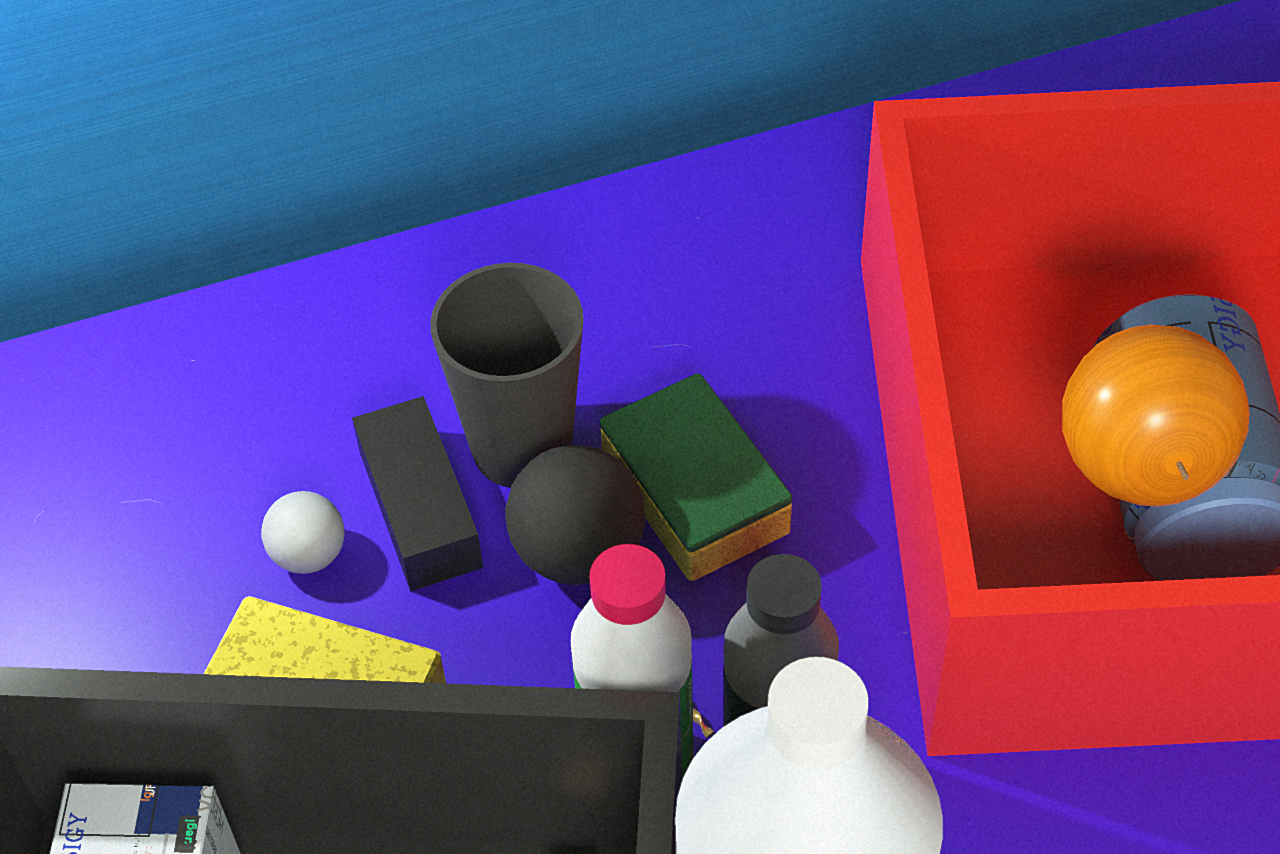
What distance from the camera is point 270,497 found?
1077 mm

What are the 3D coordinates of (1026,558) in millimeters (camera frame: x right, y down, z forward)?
(187, 64, 1039)

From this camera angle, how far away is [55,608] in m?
1.041

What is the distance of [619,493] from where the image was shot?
1002 millimetres

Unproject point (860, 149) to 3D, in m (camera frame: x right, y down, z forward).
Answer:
(0.124, -0.156, 1.210)

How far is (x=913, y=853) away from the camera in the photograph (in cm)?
68.6

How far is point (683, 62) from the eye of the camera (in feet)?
4.435

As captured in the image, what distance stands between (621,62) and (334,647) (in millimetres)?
496

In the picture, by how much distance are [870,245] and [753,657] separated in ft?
1.010

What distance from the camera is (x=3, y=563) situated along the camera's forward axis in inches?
41.64

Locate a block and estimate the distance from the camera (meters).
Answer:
[418,493], 1.040 meters

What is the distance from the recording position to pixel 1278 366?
3.627 ft

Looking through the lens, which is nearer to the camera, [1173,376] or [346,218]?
[1173,376]

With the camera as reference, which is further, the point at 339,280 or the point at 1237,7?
the point at 1237,7

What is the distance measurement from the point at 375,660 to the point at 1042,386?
37.2 cm

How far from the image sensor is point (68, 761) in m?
0.919

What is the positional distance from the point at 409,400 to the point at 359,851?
23.4cm

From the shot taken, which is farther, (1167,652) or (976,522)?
(976,522)
